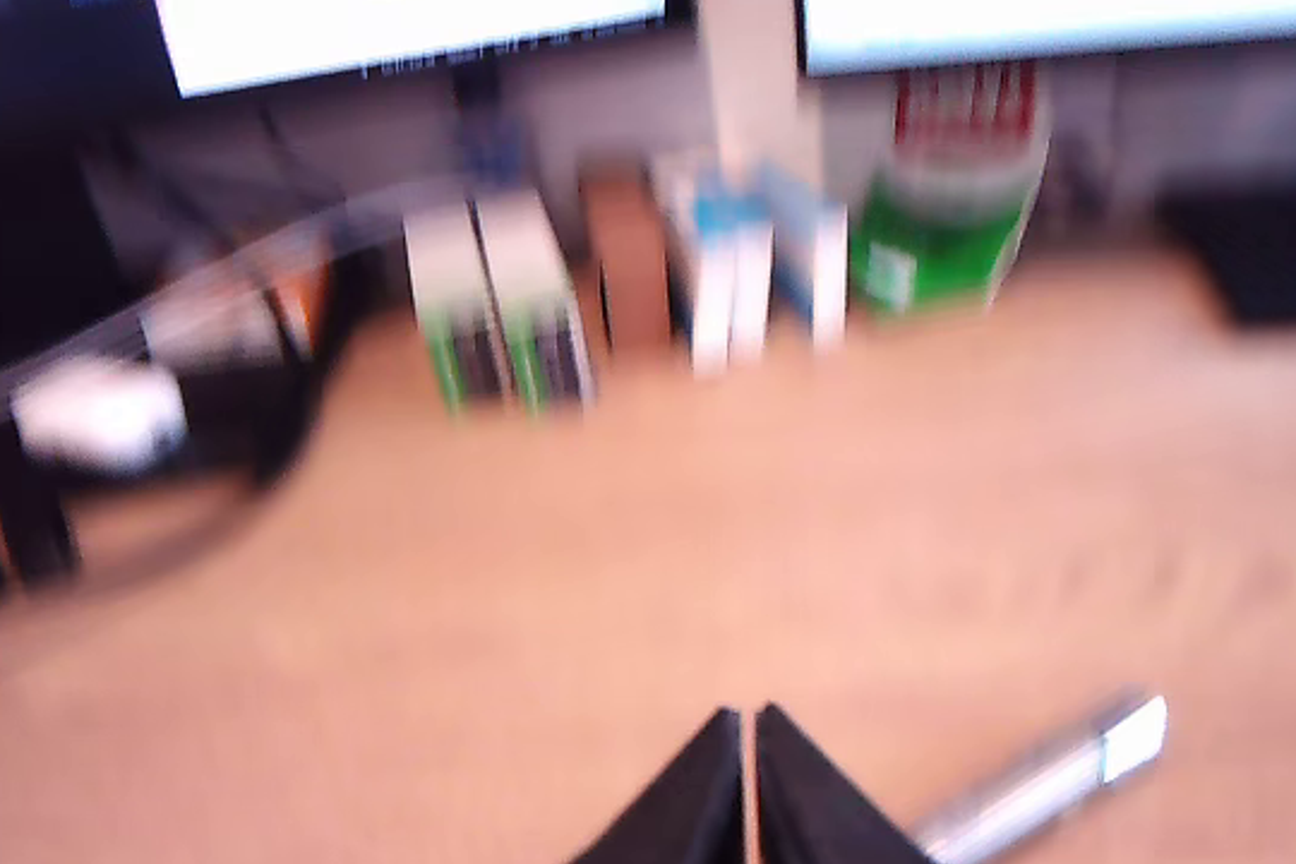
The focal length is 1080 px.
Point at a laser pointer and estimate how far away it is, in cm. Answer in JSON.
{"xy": [1045, 783], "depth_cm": 27.4}
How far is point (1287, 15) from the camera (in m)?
0.428
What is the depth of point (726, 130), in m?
0.587
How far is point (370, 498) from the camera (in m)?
0.433
